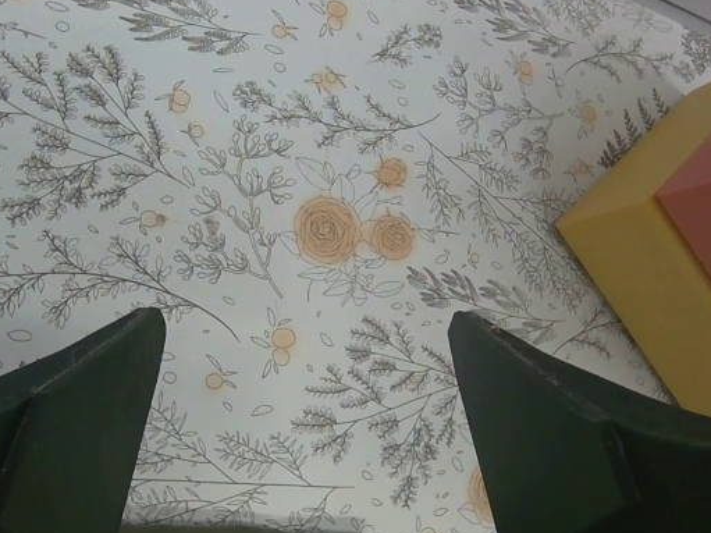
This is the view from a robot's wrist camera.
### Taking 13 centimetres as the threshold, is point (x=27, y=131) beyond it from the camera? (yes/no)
Yes

